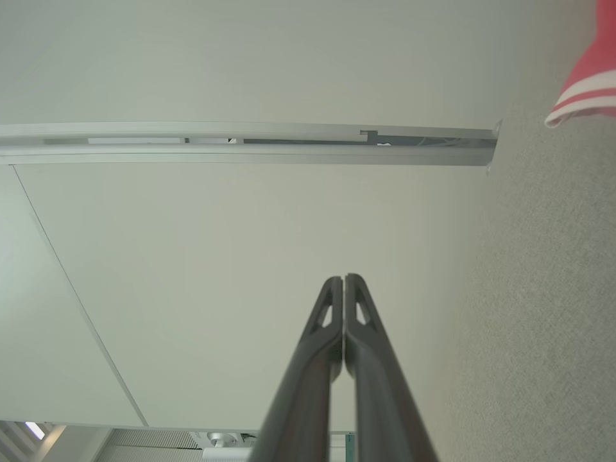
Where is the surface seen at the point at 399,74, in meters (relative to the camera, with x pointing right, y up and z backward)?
(0.167, 0.288, -0.585)

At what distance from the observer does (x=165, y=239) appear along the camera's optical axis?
0.805 metres

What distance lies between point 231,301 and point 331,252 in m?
0.314

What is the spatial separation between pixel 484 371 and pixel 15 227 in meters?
1.055

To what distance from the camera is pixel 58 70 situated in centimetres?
66.1

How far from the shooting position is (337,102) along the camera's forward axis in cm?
62.5

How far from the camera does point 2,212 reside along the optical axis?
0.811m

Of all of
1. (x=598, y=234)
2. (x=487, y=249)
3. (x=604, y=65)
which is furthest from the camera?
(x=487, y=249)

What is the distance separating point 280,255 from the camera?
78.6 cm

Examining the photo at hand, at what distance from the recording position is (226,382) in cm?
102.1

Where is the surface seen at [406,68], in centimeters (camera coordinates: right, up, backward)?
(17.9, 29.5, -57.9)

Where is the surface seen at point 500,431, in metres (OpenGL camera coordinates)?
(0.185, -0.193, -0.270)

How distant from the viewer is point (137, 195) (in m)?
0.762

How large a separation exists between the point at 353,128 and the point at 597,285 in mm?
536

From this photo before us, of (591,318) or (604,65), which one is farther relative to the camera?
(591,318)

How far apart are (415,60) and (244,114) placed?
1.114 ft

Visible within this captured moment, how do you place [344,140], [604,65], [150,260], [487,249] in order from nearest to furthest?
[604,65] → [487,249] → [344,140] → [150,260]

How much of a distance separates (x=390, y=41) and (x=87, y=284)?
95.1 centimetres

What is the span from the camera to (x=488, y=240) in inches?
12.99

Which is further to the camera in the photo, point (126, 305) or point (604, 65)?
point (126, 305)

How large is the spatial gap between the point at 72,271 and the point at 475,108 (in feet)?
3.455

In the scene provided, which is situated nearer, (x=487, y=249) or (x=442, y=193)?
(x=487, y=249)

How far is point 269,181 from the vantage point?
710 mm
